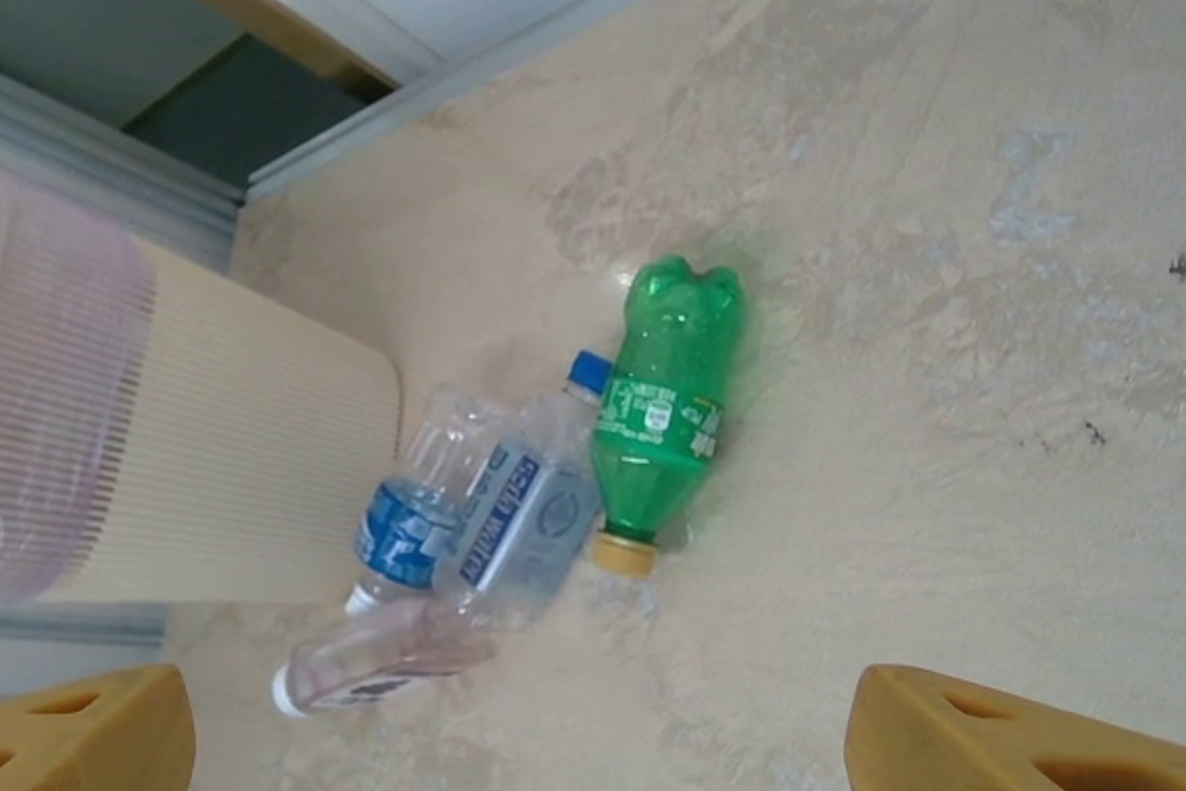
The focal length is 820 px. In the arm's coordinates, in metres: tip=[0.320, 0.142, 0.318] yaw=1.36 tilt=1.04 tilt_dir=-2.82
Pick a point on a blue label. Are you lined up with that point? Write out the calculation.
Blue label: at (399, 541)
Spot straight below the gripper: (1053, 719)
Offset right in the picture ≈ -0.310 m
Offset up in the picture ≈ 0.101 m
Picture right, in the arm's axes = (cos(yaw), sin(yaw)) = (cos(1.36), sin(1.36)) = (0.209, 0.978)
Picture up, in the arm's axes = (-sin(yaw), cos(yaw)) = (-0.978, 0.209)
Move = offset right · picture right + offset up · picture up = -0.310 · (0.209, 0.978) + 0.101 · (-0.978, 0.209) = (-0.164, -0.282) m
Goal = tip + move = (0.320, 0.142) + (-0.164, -0.282) = (0.156, -0.140) m
Distance to move = √((-0.164)² + (-0.282)²) = 0.326 m
Lined up (within 0.02 m)? 0.326 ≥ 0.02, so no
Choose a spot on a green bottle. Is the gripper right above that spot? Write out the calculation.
Green bottle: at (654, 441)
Spot straight below the gripper: (1053, 719)
Offset right in the picture ≈ -0.131 m
Offset up in the picture ≈ 0.124 m
Picture right, in the arm's axes = (cos(yaw), sin(yaw)) = (cos(1.36), sin(1.36)) = (0.209, 0.978)
Picture up, in the arm's axes = (-sin(yaw), cos(yaw)) = (-0.978, 0.209)
Move = offset right · picture right + offset up · picture up = -0.131 · (0.209, 0.978) + 0.124 · (-0.978, 0.209) = (-0.149, -0.102) m
Goal = tip + move = (0.320, 0.142) + (-0.149, -0.102) = (0.171, 0.040) m
Distance to move = √((-0.149)² + (-0.102)²) = 0.181 m
Lined up (within 0.02 m)? 0.181 ≥ 0.02, so no
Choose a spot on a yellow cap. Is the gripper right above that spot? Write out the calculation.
Yellow cap: at (631, 558)
Spot straight below the gripper: (1053, 719)
Offset right in the picture ≈ -0.157 m
Offset up in the picture ≈ 0.075 m
Picture right, in the arm's axes = (cos(yaw), sin(yaw)) = (cos(1.36), sin(1.36)) = (0.209, 0.978)
Picture up, in the arm's axes = (-sin(yaw), cos(yaw)) = (-0.978, 0.209)
Move = offset right · picture right + offset up · picture up = -0.157 · (0.209, 0.978) + 0.075 · (-0.978, 0.209) = (-0.106, -0.138) m
Goal = tip + move = (0.320, 0.142) + (-0.106, -0.138) = (0.214, 0.004) m
Distance to move = √((-0.106)² + (-0.138)²) = 0.174 m
Lined up (within 0.02 m)? 0.174 ≥ 0.02, so no
